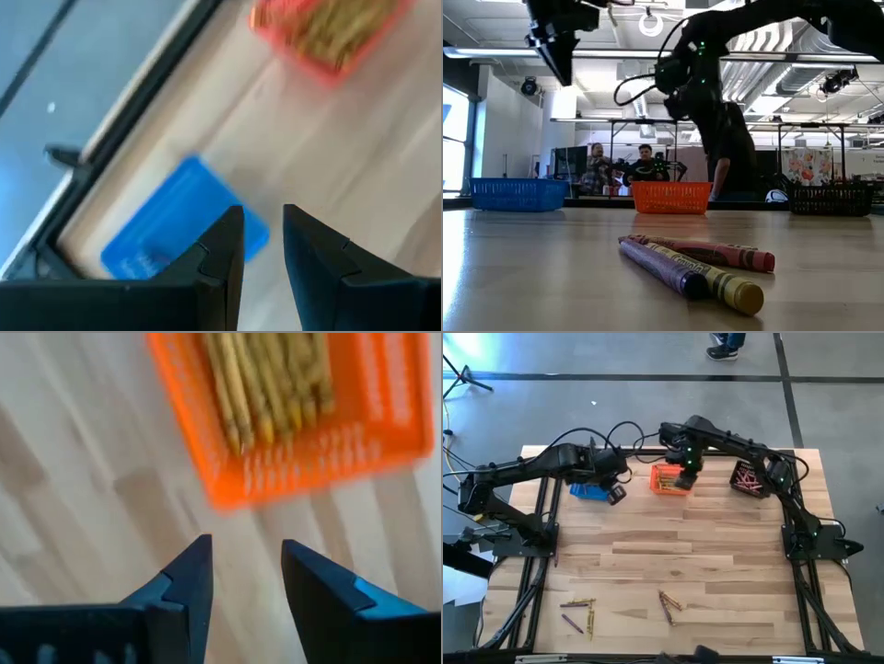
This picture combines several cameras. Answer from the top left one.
The depth of the blue basket at (177,216) is 349 millimetres.
Relative to the gripper, the blue basket at (177,216) is on the left.
